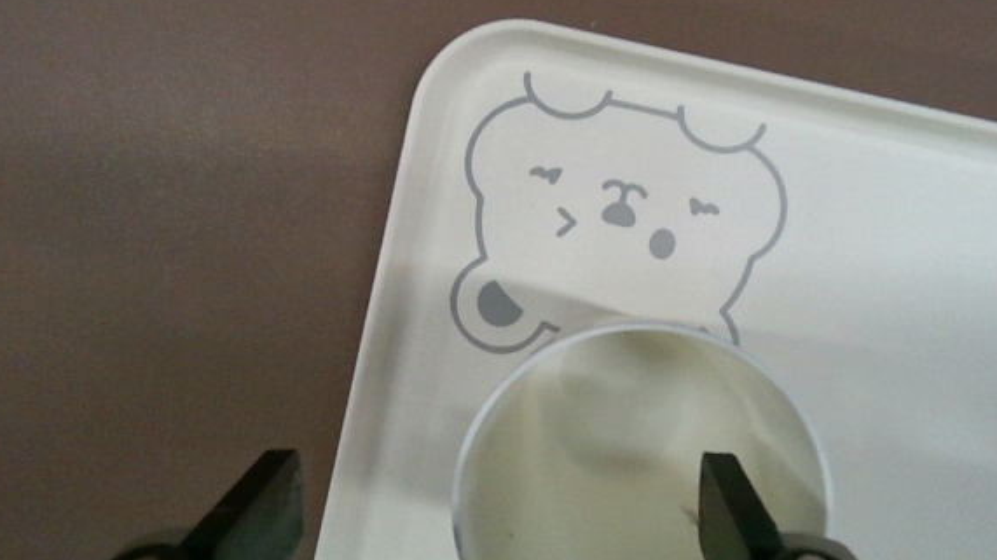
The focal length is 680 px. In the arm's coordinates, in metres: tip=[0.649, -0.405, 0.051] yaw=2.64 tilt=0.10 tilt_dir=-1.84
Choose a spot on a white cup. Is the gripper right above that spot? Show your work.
White cup: pixel (578, 471)
Going straight down, the gripper lands at: (500, 490)
Offset right in the picture: about 0.020 m
Offset up in the picture: about -0.010 m, ignoring height (the point only appears above the landing spot because of the viewpoint)
Picture right, in the arm's axes = (cos(yaw), sin(yaw)) = (cos(2.64), sin(2.64)) = (-0.877, 0.481)
Picture up, in the arm's axes = (-sin(yaw), cos(yaw)) = (-0.481, -0.877)
Move = offset right * picture right + offset up * picture up = 0.020 * (-0.877, 0.481) + (-0.010) * (-0.481, -0.877) = (-0.013, 0.018) m
New position = tip + move = (0.649, -0.405) + (-0.013, 0.018) = (0.636, -0.387) m
Distance to move = sqrt((-0.013)^2 + 0.018^2) = 0.022 m
Lined up (within 0.02 m)? 0.022 >= 0.02, so no
